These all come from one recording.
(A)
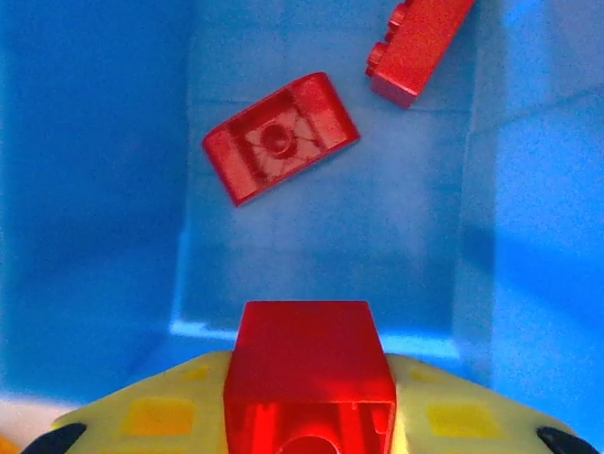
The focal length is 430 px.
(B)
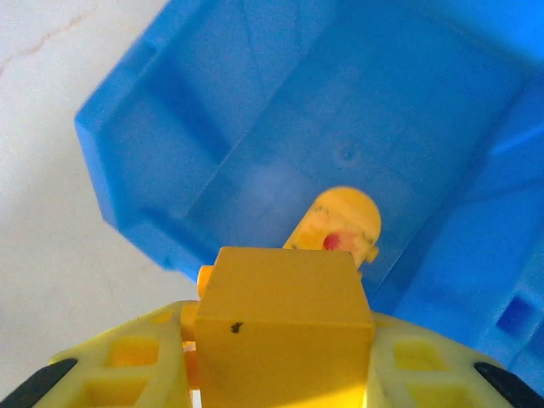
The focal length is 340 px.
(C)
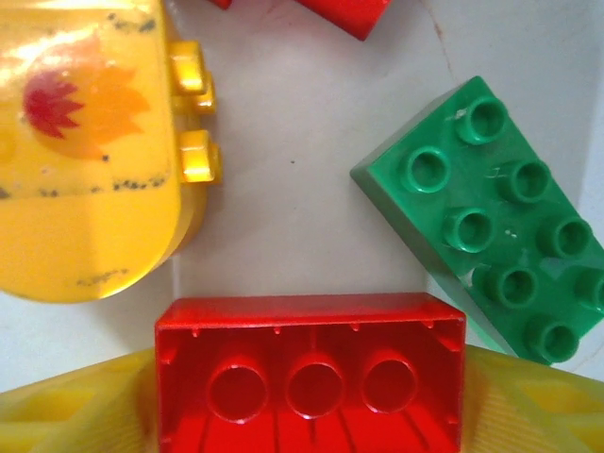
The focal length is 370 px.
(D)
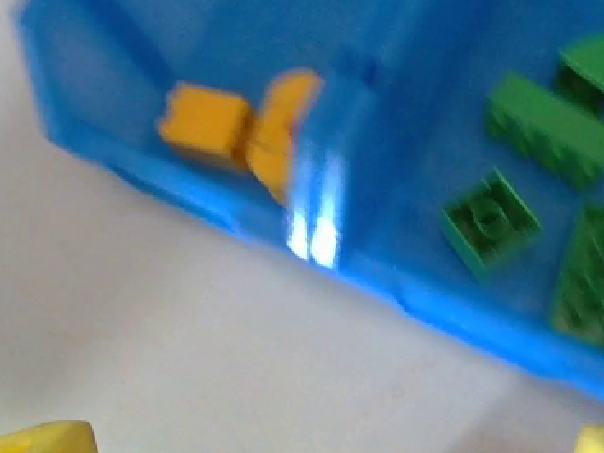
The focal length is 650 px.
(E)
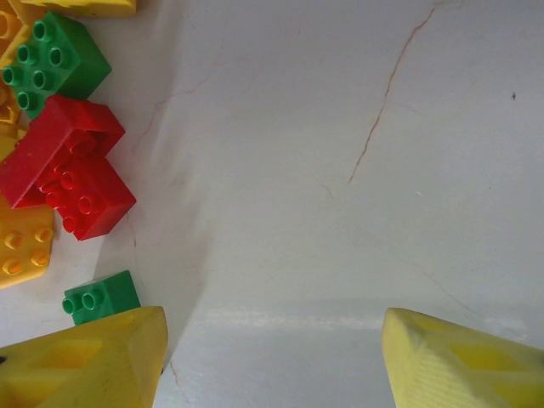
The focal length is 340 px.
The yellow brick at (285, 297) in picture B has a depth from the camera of seven centimetres.
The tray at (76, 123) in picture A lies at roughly twelve centimetres from the camera.
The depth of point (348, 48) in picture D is twenty-four centimetres.
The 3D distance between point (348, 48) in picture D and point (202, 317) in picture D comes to seventeen centimetres.
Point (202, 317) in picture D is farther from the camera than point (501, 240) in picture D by six centimetres.
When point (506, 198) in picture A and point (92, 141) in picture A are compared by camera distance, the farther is point (506, 198) in picture A.
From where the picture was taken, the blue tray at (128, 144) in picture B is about thirteen centimetres away.
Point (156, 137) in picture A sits seventeen centimetres from the camera.
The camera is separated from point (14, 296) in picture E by twenty-three centimetres.
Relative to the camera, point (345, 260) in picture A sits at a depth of twenty centimetres.
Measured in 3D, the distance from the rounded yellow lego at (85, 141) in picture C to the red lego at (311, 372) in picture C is six centimetres.
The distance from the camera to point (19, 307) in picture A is ten centimetres.
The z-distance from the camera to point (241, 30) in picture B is fifteen centimetres.
